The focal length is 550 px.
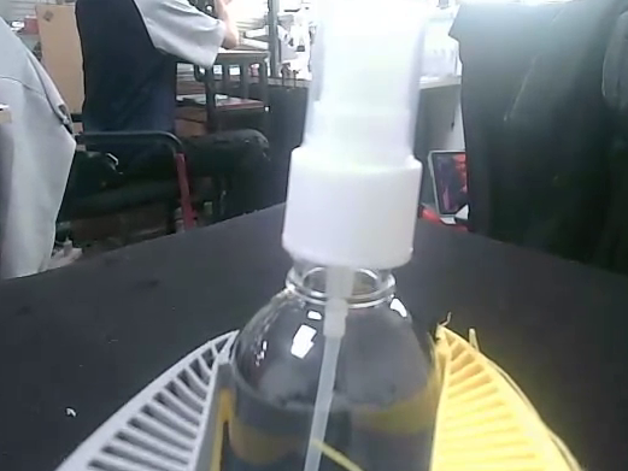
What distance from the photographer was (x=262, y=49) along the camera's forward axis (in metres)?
1.92

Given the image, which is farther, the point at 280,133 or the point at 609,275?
the point at 280,133

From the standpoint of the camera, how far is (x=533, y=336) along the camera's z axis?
307mm

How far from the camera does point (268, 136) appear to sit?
1932 millimetres

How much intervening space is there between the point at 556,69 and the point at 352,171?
44.1 cm

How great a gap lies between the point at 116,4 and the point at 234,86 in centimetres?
55.0

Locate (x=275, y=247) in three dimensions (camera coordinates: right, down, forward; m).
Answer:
(-0.029, 0.009, 0.404)

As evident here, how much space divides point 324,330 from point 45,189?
1.31 meters

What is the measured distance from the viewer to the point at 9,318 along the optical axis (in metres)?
0.31

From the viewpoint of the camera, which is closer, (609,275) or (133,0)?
(609,275)

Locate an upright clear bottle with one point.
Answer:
(295, 381)

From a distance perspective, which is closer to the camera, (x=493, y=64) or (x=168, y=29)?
(x=493, y=64)

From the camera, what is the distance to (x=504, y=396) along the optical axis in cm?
9.9

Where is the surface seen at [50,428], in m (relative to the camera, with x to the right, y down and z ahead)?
(-0.110, 0.080, 0.228)

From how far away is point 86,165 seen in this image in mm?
1392

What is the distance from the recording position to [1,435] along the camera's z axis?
22.2cm

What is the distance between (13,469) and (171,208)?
4.935ft

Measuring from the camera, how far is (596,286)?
1.192 feet
